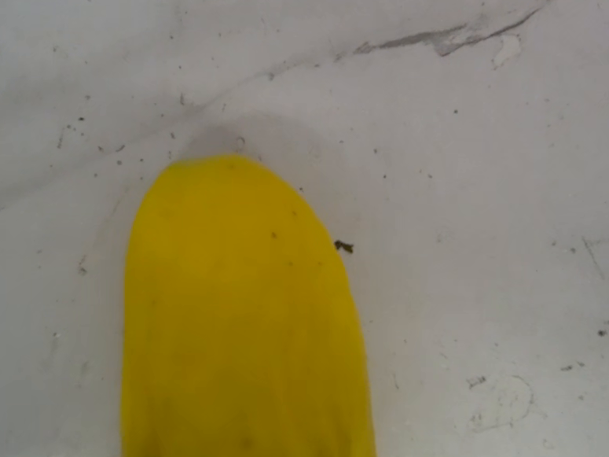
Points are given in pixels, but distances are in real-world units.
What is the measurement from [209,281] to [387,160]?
0.069 m

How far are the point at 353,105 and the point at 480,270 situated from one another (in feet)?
0.185

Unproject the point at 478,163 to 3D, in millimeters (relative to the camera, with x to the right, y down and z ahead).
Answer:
(49, -17, 154)

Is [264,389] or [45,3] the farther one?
[45,3]

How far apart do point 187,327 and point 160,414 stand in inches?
0.63

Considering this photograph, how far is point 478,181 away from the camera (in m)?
0.154

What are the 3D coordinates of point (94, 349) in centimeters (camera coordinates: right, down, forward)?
(-5.6, 3.0, 13.9)

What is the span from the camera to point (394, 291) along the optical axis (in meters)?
0.150

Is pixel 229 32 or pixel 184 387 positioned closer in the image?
pixel 184 387

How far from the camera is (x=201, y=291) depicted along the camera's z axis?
101 millimetres

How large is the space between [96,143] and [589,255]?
0.465 ft

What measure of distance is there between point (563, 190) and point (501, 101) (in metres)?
0.030

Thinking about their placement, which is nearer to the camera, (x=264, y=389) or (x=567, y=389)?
(x=264, y=389)

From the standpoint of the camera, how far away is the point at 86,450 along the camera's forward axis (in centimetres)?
13.8

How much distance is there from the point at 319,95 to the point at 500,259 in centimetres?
6.7

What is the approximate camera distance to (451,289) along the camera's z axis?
0.152 m

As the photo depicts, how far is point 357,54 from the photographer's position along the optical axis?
0.492 feet

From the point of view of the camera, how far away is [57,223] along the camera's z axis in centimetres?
13.8

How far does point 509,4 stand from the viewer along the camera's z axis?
0.512 feet

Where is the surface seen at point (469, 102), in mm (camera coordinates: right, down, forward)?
(46, -34, 154)

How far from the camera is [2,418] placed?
135mm

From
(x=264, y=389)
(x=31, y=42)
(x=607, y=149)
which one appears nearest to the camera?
(x=264, y=389)

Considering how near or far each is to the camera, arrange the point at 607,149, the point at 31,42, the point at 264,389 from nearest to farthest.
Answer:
the point at 264,389 < the point at 31,42 < the point at 607,149
